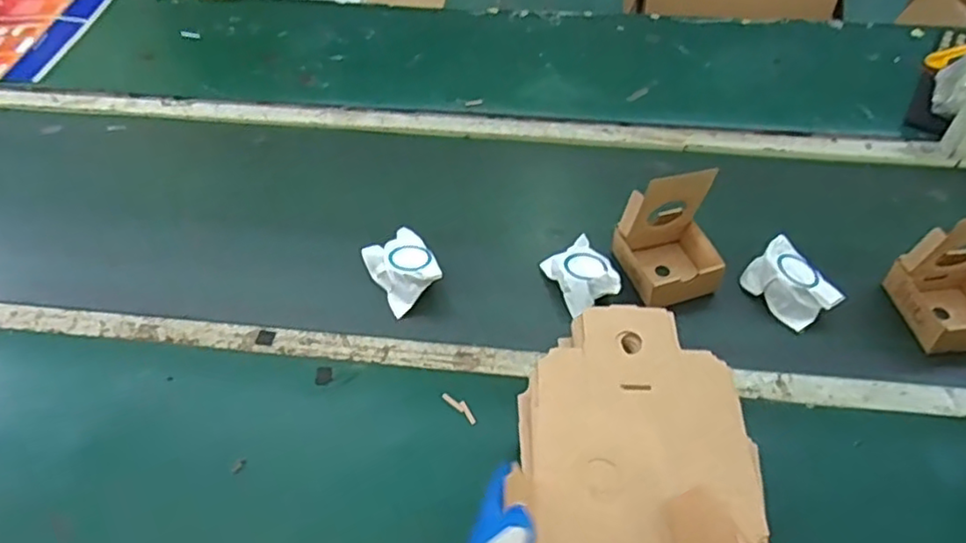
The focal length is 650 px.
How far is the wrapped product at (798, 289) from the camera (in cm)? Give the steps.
Edges: (756, 256), (816, 318)
Actual span ≈ 10.8 cm
Span in pixels = √((816 − 756)² + (318 − 256)²) = 86 px
Distance = focal length × actual span ÷ span in pixels = 650 × 10.8 ÷ 86 = 81.6 cm
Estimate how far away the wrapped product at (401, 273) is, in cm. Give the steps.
Edges: (364, 247), (405, 314)
Actual span ≈ 10.2 cm
Span in pixels = √((405 − 364)² + (314 − 247)²) = 79 px
Distance = focal length × actual span ÷ span in pixels = 650 × 10.2 ÷ 79 = 83.9 cm
